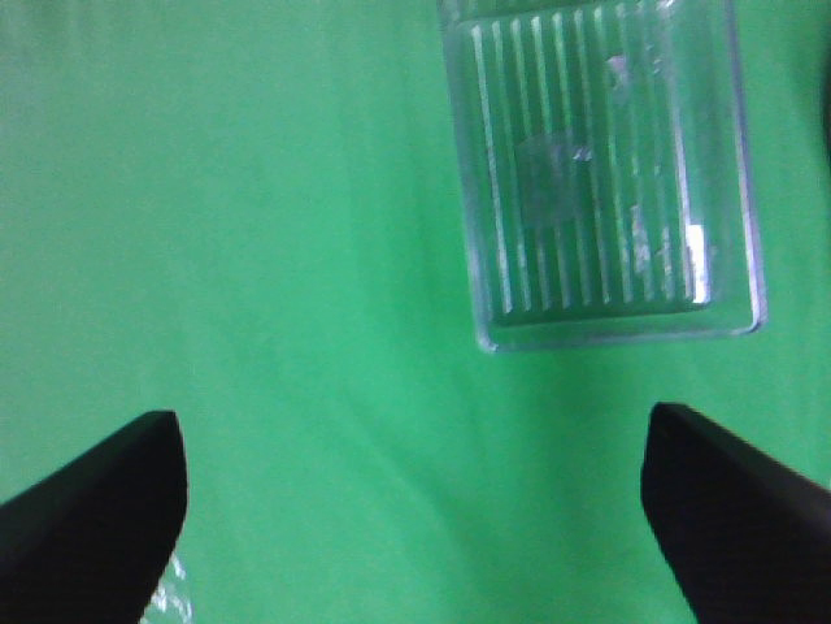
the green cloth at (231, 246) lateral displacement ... left 10.2 cm
